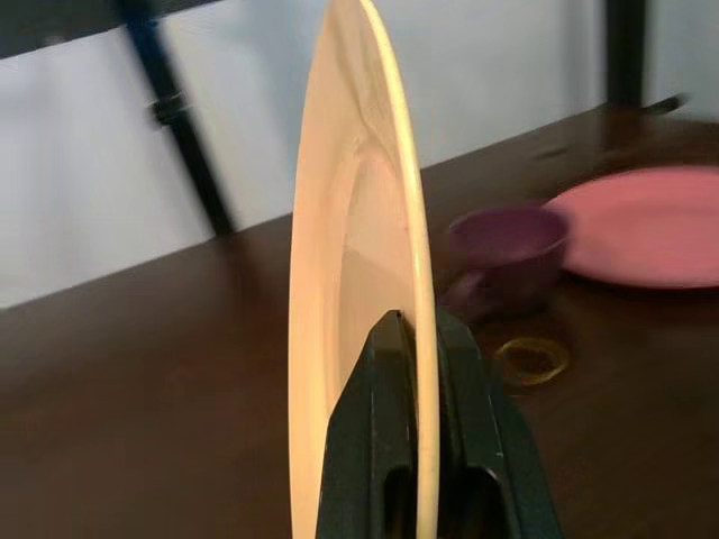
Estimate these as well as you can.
Is the point at <625, 234> further away from the camera than the point at <415, 498>?

yes

Estimate the camera's range to the point at <392, 430>. Measure in cm.

6.8

distance camera the point at <199, 145>
Measure in cm.

70.3

Which would the camera see as farther away: the point at <318, 74> or the point at <410, 463>?

point at <318, 74>

From the point at <199, 145>, how far is the point at <625, 234> in cm?

59.3

distance from the point at <410, 463> to the point at <318, 74> in cm?

14.3

